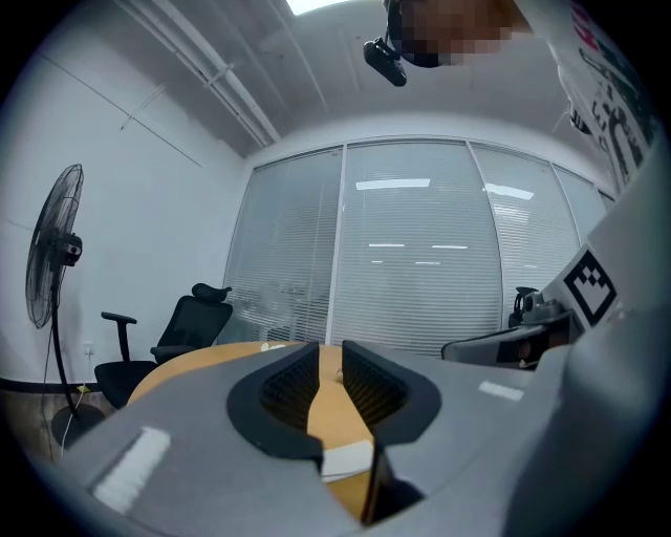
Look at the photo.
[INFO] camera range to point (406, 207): 1001 millimeters
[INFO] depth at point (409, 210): 990 millimeters
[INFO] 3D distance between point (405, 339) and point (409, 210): 845 millimeters
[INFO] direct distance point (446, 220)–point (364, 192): 618 millimeters
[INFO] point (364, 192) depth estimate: 1115 millimeters
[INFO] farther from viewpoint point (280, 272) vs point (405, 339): point (280, 272)
